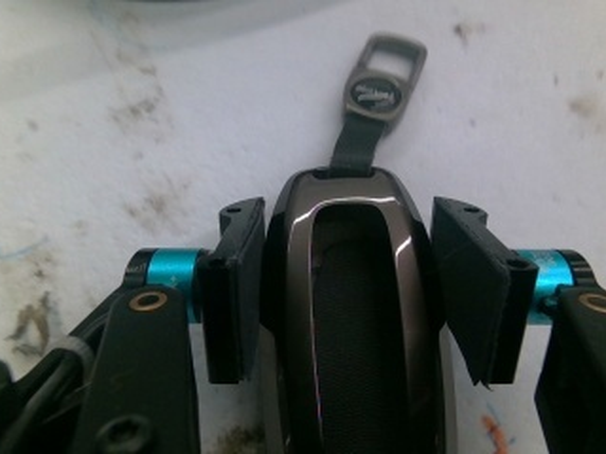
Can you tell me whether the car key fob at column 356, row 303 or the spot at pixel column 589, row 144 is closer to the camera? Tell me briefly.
The car key fob at column 356, row 303 is closer.
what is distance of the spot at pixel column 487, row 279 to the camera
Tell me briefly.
Somewhere near 2.9 inches.
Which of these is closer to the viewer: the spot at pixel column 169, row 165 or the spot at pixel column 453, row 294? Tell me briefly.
the spot at pixel column 453, row 294
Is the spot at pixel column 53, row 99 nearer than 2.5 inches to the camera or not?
No
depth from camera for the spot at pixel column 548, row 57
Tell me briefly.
It's about 5.8 inches away.
